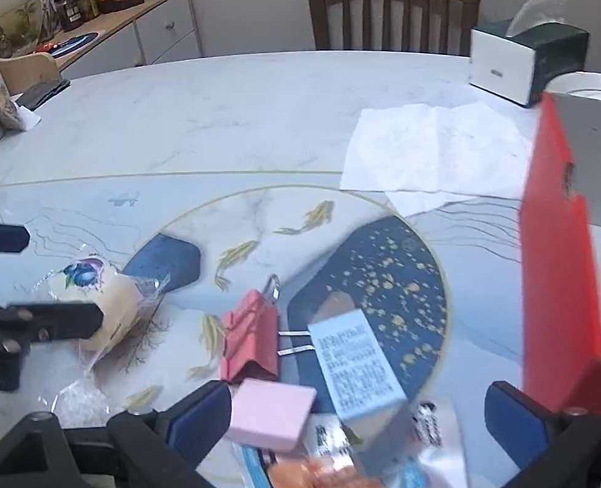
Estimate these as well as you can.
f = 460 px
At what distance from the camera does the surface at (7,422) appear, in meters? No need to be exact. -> I'd estimate 0.26m.
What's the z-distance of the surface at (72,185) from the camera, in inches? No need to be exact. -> Somewhere near 18in.
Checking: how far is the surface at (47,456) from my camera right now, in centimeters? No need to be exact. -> Estimated at 7cm.
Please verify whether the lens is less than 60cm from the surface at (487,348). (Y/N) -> Y
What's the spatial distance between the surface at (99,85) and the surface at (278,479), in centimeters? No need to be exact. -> That's roughly 69cm.
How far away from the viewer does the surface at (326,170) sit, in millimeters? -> 405mm, roughly.
